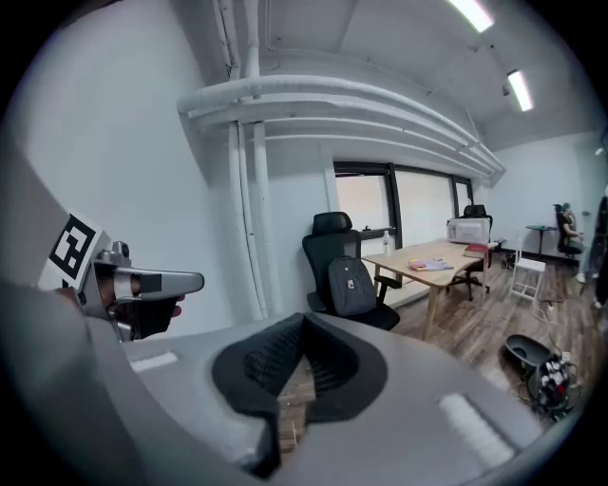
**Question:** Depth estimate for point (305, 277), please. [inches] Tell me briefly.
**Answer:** Roughly 52.3 in.

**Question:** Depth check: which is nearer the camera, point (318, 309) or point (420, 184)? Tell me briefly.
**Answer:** Point (318, 309), I think.

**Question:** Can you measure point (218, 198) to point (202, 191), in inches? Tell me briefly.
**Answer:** It's about 6.0 in.

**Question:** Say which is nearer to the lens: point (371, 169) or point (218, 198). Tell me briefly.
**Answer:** Point (218, 198).

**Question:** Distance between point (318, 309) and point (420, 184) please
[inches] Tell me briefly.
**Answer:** Close to 93.4 in.

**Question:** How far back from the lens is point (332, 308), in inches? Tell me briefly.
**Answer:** Its depth is about 37.9 in.

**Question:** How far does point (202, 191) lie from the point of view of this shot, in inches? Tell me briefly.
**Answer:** Close to 39.3 in.

